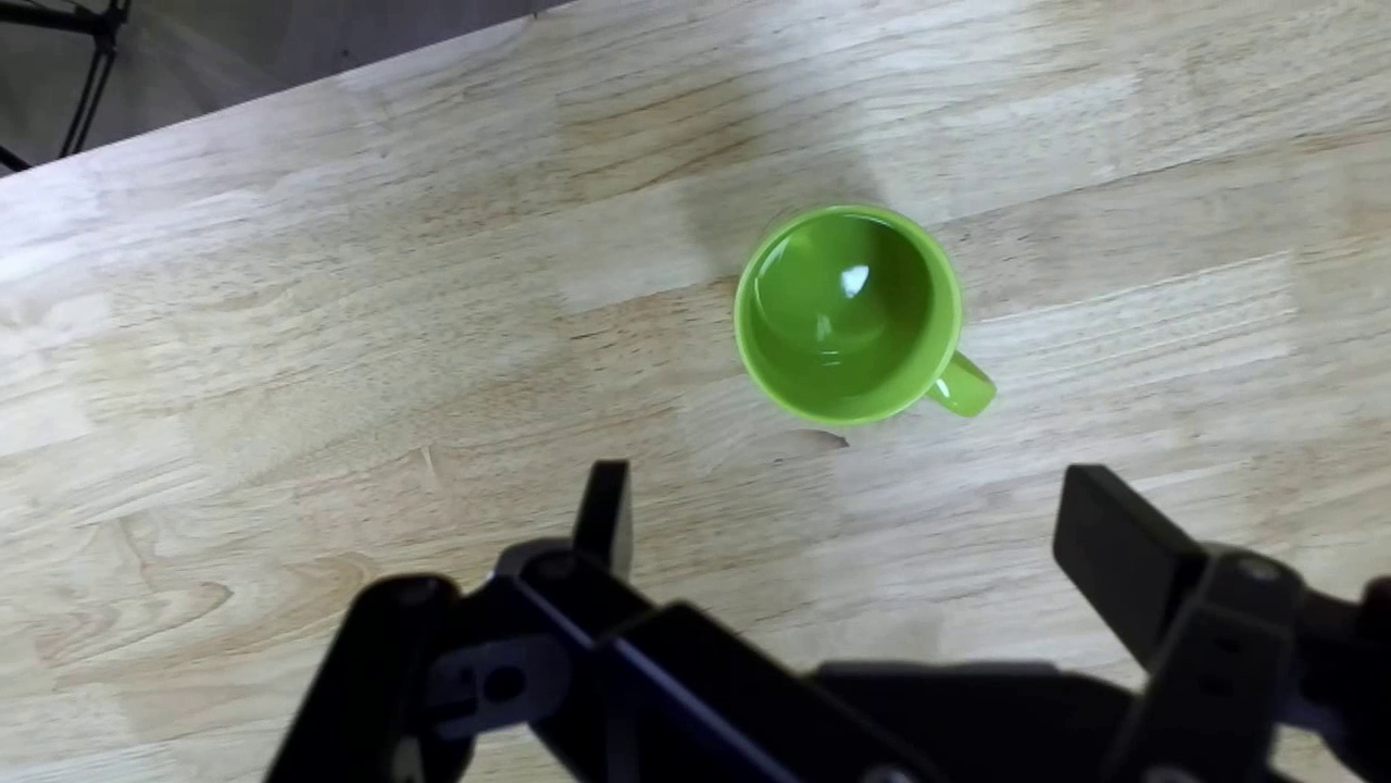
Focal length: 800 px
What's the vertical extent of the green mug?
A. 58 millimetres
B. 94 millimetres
B
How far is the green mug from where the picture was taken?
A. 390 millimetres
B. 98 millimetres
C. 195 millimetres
A
